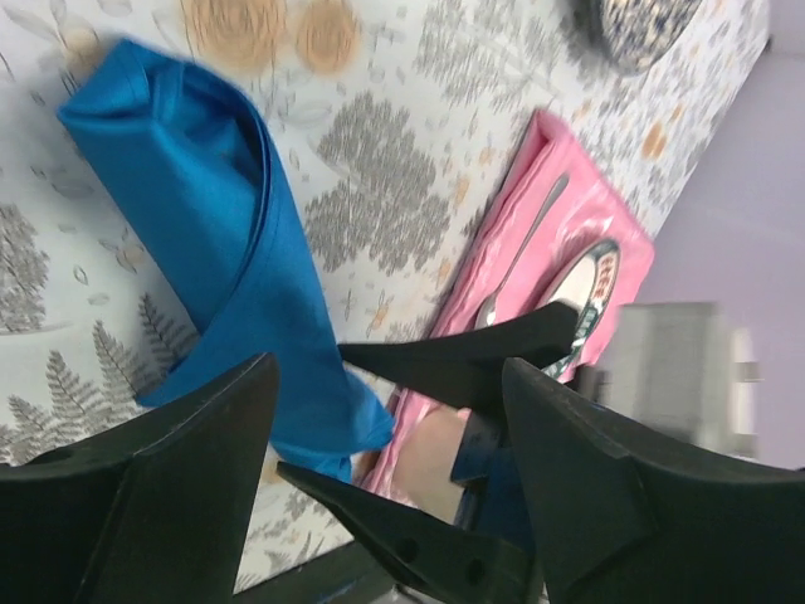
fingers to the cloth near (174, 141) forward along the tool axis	4.5 cm
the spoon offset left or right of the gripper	Right 14.1 cm
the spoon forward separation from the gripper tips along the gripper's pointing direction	26.1 cm
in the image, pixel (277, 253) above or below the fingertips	Above
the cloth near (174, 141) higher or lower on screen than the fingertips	Higher
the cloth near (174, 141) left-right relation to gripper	Left
